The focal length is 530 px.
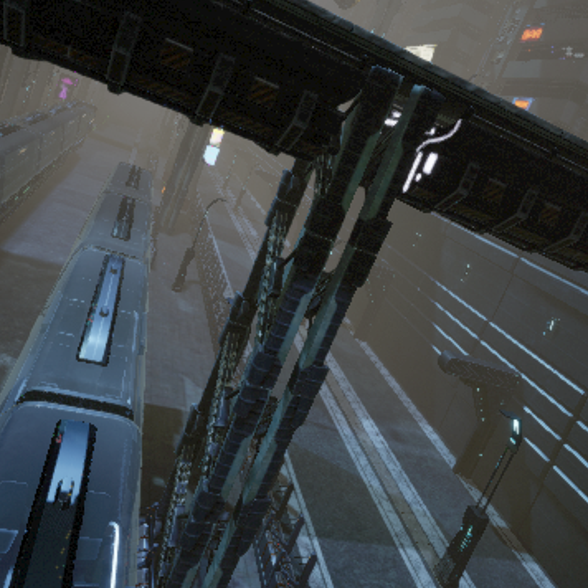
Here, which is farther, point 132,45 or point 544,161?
point 544,161

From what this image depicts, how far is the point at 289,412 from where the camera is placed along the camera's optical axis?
33.9ft

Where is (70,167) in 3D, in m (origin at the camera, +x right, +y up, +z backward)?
(-21.83, 12.63, -51.23)

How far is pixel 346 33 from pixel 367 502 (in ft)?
52.0

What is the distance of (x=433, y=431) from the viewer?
1012 inches

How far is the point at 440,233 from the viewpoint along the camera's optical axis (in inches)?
1156

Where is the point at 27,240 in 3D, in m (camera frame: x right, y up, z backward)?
(-15.40, 3.30, -30.93)

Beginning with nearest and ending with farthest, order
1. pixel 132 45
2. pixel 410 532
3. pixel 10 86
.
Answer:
1. pixel 132 45
2. pixel 410 532
3. pixel 10 86

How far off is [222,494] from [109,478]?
210 centimetres

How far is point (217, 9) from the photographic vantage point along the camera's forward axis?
22.2 ft

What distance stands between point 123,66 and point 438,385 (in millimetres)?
22915

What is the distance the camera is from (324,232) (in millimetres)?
9083

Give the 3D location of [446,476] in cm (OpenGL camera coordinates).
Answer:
(626, -724, -2239)

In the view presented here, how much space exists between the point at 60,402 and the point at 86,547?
2.44 metres

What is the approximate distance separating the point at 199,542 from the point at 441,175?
8354mm

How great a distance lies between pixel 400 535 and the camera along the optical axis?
17.9 meters

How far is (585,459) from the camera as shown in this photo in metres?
18.4

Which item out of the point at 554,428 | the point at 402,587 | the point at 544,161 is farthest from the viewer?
the point at 554,428

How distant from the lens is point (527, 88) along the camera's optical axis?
39.9 meters

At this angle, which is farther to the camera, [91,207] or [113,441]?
[91,207]

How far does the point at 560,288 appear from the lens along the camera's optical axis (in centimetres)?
2063

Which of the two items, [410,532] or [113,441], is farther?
[410,532]

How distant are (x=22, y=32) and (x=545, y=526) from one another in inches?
833
